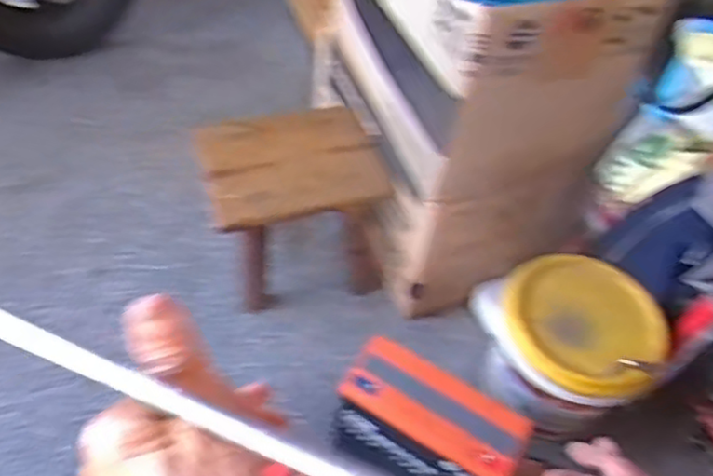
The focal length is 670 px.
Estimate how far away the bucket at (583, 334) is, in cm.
80.0
